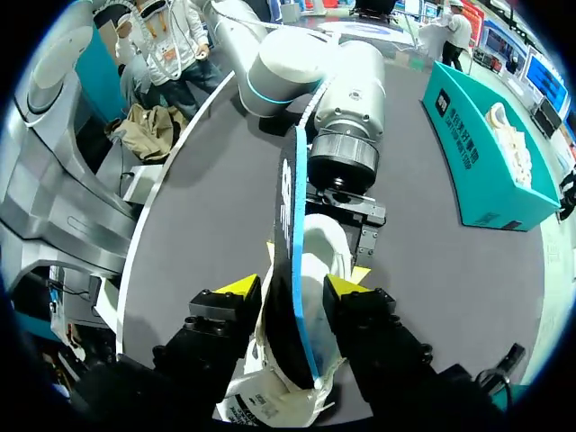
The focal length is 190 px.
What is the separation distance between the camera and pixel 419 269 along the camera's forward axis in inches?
8.65

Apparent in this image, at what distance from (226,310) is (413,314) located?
25.4cm

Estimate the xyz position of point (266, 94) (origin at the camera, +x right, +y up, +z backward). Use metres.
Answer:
(-0.039, 0.175, -0.256)

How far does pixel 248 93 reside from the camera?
0.28m

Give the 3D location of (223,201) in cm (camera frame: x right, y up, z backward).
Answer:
(-11.9, 1.1, -31.8)

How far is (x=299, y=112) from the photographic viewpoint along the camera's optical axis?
0.40 metres

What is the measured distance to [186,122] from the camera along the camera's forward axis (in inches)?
47.75

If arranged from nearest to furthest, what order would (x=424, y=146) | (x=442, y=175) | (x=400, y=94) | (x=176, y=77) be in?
(x=442, y=175), (x=424, y=146), (x=400, y=94), (x=176, y=77)

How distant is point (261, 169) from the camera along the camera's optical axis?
0.34m

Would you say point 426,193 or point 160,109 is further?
point 160,109

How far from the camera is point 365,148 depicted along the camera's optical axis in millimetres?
151

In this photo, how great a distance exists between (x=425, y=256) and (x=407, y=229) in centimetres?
5.1

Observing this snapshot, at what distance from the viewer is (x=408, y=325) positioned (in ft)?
0.62

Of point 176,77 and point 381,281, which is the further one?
point 176,77

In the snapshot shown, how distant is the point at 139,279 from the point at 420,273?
497 millimetres

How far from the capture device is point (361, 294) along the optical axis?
81 millimetres

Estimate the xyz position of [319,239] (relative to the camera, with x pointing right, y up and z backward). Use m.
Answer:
(0.022, -0.026, -0.152)

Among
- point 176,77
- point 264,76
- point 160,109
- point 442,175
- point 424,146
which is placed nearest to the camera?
point 264,76

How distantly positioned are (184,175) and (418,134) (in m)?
0.52

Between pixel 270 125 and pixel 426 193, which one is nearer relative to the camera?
pixel 426 193

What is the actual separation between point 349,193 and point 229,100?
0.48 meters

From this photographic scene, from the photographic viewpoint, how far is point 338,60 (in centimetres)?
21.2

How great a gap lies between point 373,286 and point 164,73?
1342 mm
